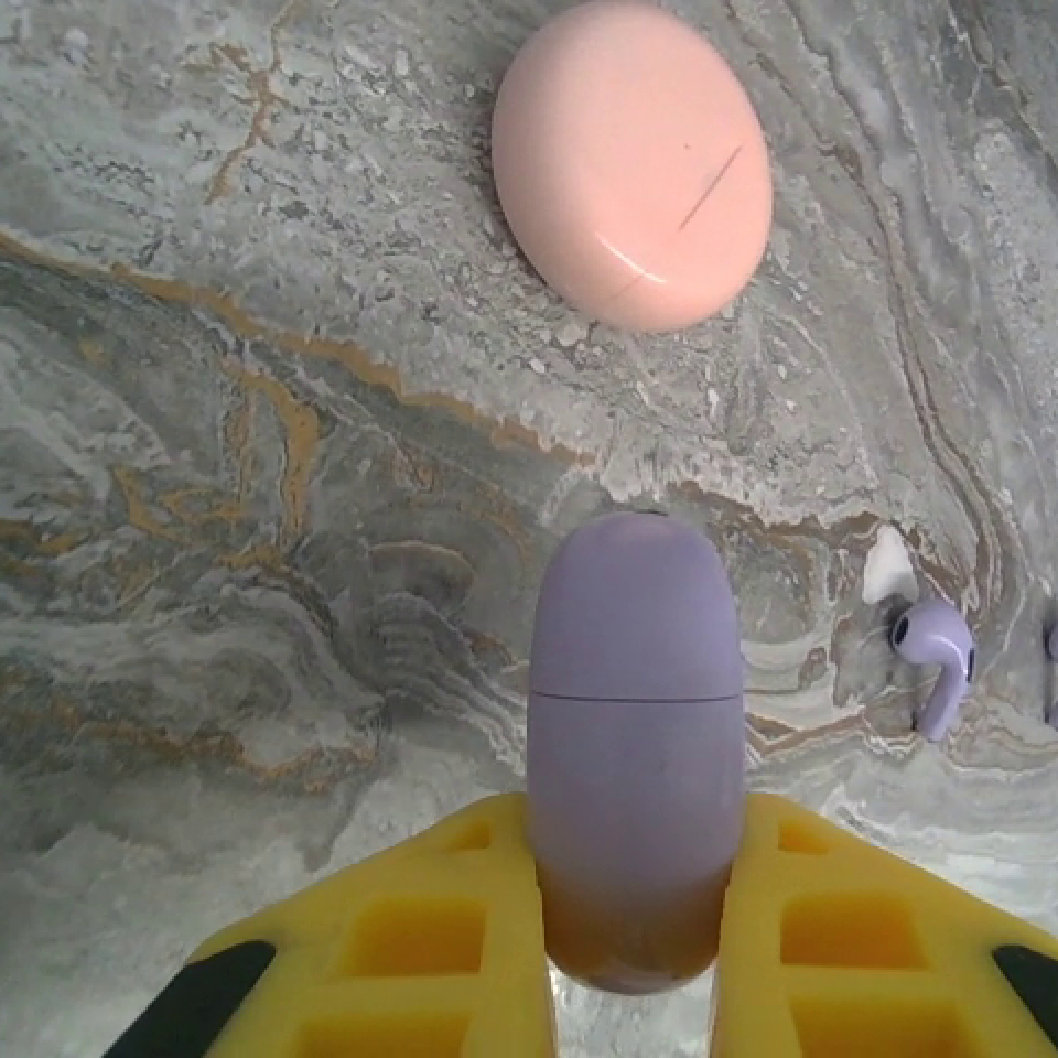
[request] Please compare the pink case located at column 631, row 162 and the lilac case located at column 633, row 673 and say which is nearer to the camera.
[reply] The lilac case
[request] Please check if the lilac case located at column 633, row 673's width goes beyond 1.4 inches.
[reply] No
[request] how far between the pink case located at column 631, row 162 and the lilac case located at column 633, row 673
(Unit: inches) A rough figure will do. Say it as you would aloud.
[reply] Three inches
